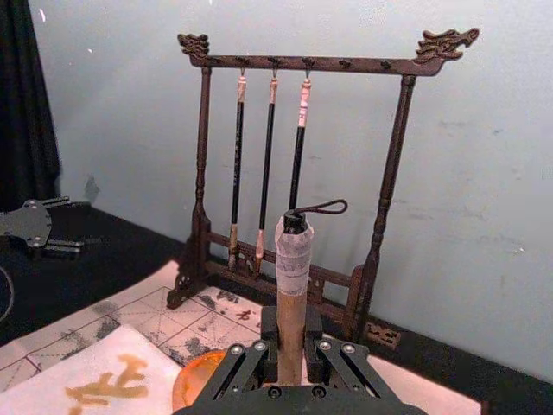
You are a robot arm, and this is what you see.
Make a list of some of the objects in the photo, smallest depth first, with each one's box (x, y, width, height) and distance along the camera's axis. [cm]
orange bowl: [173, 350, 53, 61], 35.0 cm
white paper sheet: [0, 326, 180, 89], 36.7 cm
white grid mat: [0, 261, 480, 154], 47.5 cm
dark wooden brush rack: [168, 29, 311, 319], 50.4 cm
black curtain: [0, 0, 60, 211], 88.2 cm

